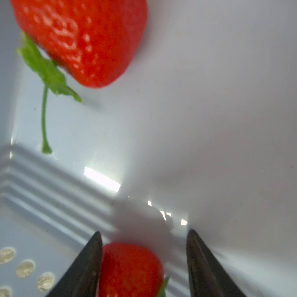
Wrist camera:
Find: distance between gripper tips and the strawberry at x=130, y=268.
1.5 cm.

